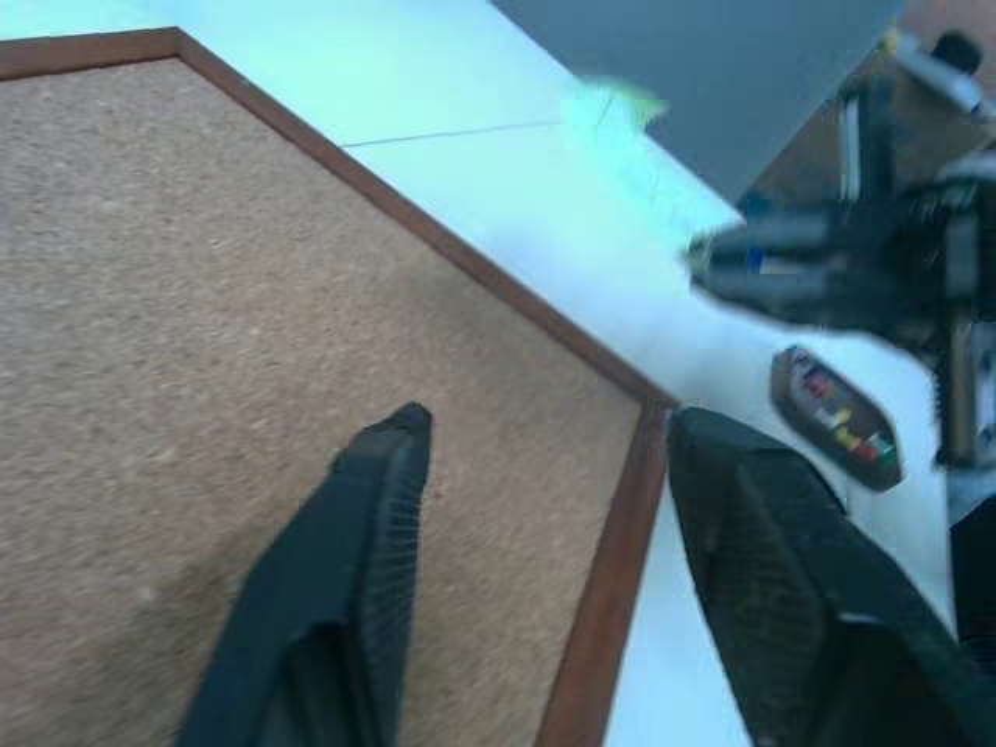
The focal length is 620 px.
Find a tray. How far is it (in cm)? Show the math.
Pixel: (838, 419)
Edges: (772, 365), (902, 473)
Apparent span = √((902 - 772)² + (473 - 365)²) = 169 px
Actual span ≈ 9.9 cm
Depth = focal length × actual span / apparent span = 620 × 9.9 / 169 = 36.3 cm
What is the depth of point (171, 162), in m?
0.222
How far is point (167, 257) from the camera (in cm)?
19.3
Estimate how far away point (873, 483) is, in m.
0.367
